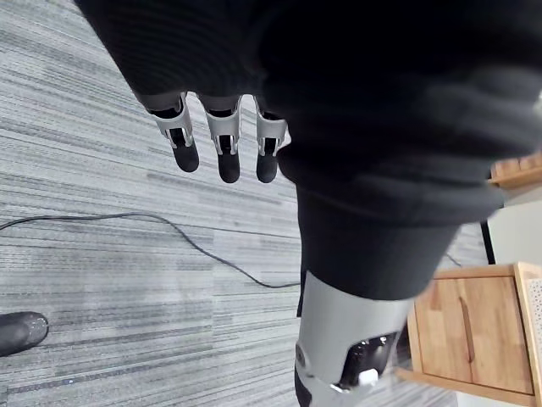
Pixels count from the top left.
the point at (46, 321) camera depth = 0.500 m
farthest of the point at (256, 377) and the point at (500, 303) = the point at (500, 303)
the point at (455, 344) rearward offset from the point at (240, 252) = 0.171 m
